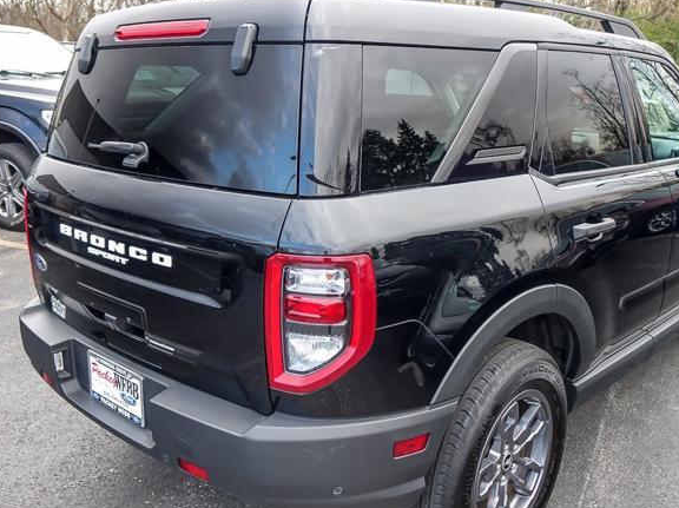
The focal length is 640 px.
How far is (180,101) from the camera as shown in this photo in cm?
198

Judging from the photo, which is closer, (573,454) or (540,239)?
(540,239)

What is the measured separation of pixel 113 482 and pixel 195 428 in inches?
43.6

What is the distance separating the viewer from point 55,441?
2.99 meters

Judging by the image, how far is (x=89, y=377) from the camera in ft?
7.53

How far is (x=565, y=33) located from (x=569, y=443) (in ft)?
6.08

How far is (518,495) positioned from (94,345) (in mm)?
1622

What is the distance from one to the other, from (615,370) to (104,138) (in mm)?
2253

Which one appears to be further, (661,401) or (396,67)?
(661,401)

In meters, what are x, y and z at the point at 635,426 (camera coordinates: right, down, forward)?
(1.48, 0.86, 3.16)

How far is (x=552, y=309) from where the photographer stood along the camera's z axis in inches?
88.4

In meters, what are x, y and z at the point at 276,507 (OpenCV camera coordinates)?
(-0.18, 0.73, 1.84)

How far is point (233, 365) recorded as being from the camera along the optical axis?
5.98 feet

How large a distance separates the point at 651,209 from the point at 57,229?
2412 millimetres

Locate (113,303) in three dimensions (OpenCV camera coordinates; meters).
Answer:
(-0.75, 0.16, 2.12)

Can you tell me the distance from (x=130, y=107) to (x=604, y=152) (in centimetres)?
185

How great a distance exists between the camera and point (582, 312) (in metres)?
2.41

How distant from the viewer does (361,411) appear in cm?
177

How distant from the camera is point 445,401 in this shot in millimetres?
1910

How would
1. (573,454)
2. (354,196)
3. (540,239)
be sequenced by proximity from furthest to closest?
(573,454), (540,239), (354,196)

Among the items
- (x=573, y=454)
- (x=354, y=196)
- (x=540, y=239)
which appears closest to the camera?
(x=354, y=196)

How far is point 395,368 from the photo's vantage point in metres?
1.78

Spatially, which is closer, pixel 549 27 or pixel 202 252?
pixel 202 252
